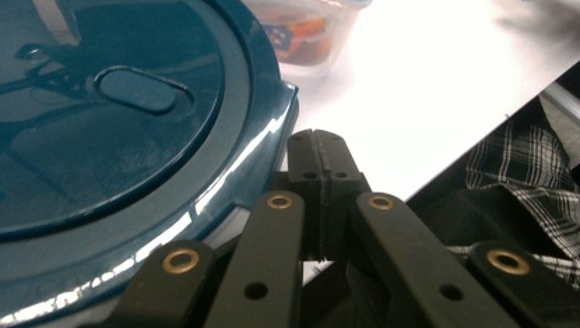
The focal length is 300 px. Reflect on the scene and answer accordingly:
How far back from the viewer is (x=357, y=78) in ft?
0.710

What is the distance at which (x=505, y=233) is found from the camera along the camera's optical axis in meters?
0.270

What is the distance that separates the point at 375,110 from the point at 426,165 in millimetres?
49

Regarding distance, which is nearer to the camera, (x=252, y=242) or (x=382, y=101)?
(x=252, y=242)

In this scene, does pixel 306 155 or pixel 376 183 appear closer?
pixel 306 155

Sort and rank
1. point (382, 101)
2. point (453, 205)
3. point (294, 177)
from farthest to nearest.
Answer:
1. point (453, 205)
2. point (382, 101)
3. point (294, 177)

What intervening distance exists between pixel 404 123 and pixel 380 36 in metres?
0.087

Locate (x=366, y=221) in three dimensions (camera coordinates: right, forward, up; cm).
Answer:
(1.8, 7.1, -1.3)

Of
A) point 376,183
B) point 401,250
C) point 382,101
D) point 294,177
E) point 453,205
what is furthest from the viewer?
point 453,205

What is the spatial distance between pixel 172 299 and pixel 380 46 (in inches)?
9.49

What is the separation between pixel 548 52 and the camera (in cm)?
30.1

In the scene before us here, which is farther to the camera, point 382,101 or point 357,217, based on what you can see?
point 382,101

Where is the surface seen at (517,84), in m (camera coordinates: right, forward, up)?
(0.199, 0.261, 0.070)

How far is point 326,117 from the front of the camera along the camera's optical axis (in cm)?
19.2

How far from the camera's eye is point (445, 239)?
0.277m

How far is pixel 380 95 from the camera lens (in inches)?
8.44

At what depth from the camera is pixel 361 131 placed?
193 mm

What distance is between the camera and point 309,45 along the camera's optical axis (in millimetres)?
219

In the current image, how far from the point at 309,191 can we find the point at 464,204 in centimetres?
26.1

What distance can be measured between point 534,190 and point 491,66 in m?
0.126

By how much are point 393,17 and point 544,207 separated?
217 mm

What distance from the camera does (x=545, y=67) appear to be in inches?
11.25

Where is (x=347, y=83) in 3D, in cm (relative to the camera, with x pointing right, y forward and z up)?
(4.0, 21.2, 5.7)
